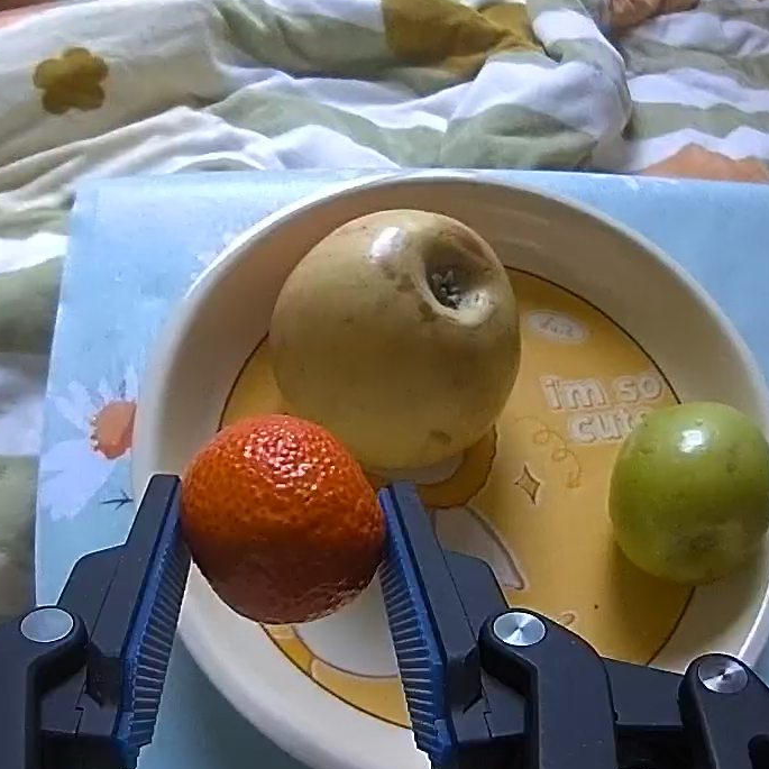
Give the pixel coordinates of a bowl. (165, 351)
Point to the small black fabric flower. Not in the image.
Point to a mandarin, then give the depth in centimetres. (284, 516), 10.0 centimeters
Do you have the yellow apple in sight? Write 1 for yes and 0 for no. 1
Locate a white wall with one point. Not found.
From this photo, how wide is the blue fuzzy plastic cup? Can't see any blue fuzzy plastic cup.
